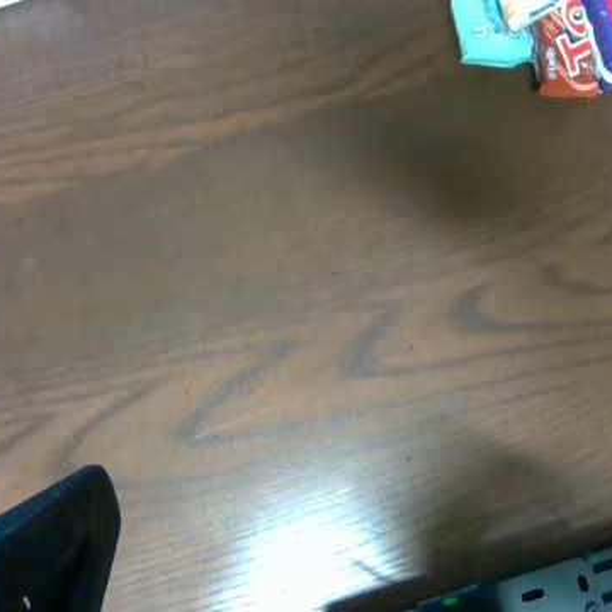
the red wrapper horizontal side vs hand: right
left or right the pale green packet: right
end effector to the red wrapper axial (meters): 0.41
